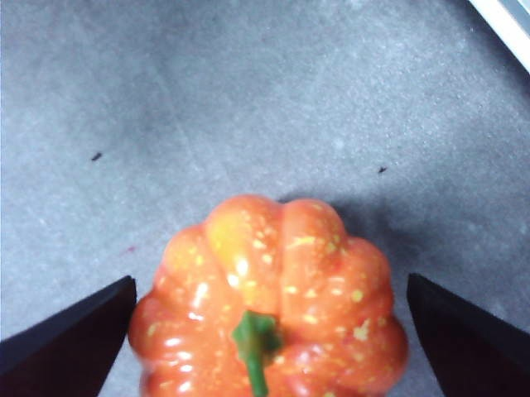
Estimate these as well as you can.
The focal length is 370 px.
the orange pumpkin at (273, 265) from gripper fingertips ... 1.1 inches
